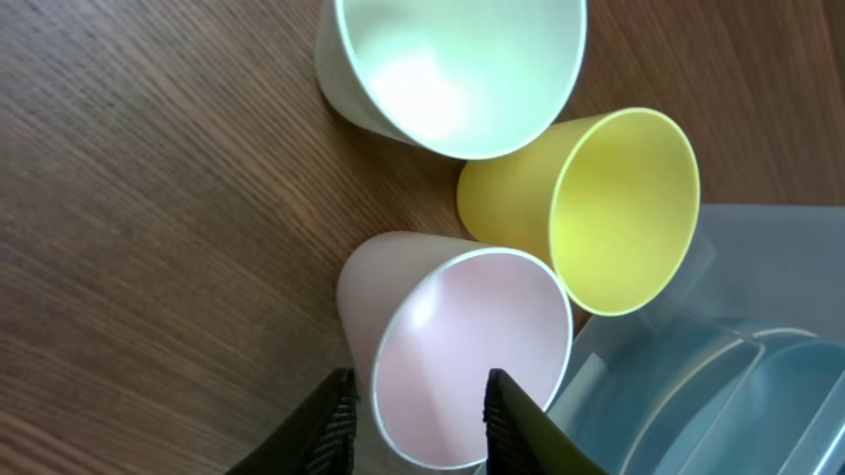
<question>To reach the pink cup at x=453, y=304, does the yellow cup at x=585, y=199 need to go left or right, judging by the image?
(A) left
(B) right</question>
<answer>(A) left</answer>
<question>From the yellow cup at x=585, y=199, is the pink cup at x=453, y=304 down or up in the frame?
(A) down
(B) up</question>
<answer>(A) down</answer>
